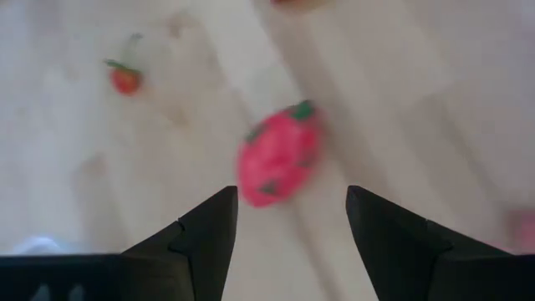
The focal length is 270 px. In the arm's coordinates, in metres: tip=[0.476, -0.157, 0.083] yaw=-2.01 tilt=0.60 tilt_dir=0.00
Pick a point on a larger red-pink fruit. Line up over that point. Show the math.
Larger red-pink fruit: pixel (277, 163)
Where the gripper would land: (318, 201)
Offset right in the image ≈ -0.017 m
Offset up in the image ≈ 0.022 m
Image right, in the arm's axes = (cos(yaw), sin(yaw)) = (cos(-2.01), sin(-2.01)) = (-0.425, -0.905)
Image up, in the arm's axes = (-sin(yaw), cos(yaw)) = (0.905, -0.425)
Move = offset right * image right + offset up * image up = -0.017 * (-0.425, -0.905) + 0.022 * (0.905, -0.425) = (0.027, 0.006) m
Target = tip + move = (0.476, -0.157) + (0.027, 0.006) = (0.503, -0.151) m
Length of the move = sqrt(0.027^2 + 0.006^2) = 0.028 m
Lined up to begin with (within 0.02 m)? 0.028 >= 0.02, so no
